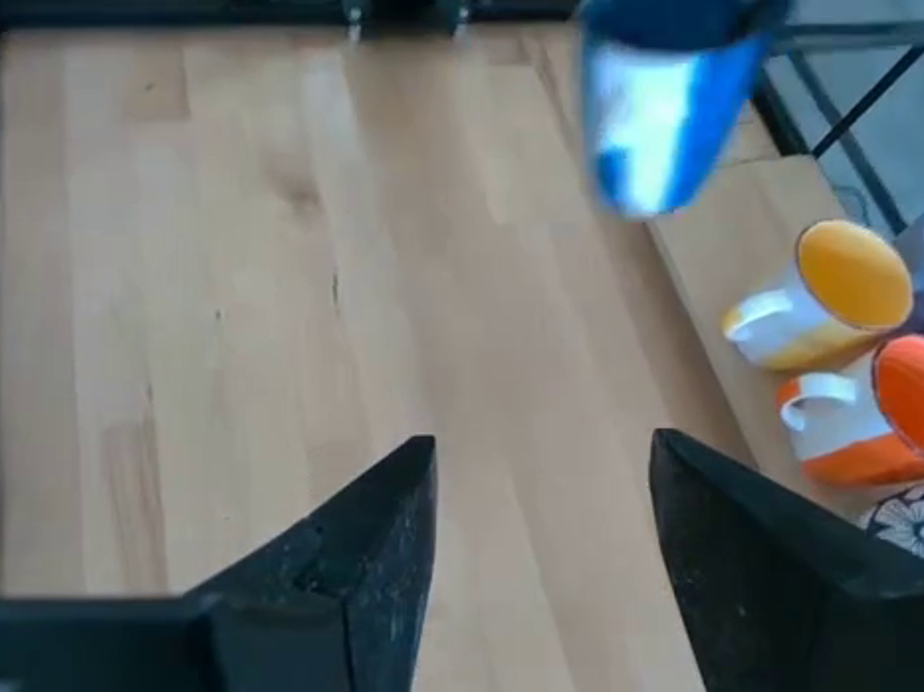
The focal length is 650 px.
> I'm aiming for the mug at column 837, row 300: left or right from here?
Right.
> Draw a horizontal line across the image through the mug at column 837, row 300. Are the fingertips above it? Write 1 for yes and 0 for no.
0.
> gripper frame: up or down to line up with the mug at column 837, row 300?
Down.
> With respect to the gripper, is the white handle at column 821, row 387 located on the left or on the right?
Right.
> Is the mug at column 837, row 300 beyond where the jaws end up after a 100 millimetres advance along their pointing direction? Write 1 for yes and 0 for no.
1
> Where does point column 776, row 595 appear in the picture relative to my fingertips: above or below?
Below.
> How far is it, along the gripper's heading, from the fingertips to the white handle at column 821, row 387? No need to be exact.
Approximately 28 centimetres.
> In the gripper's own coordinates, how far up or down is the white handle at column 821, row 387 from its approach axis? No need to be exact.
Down: 10 centimetres.
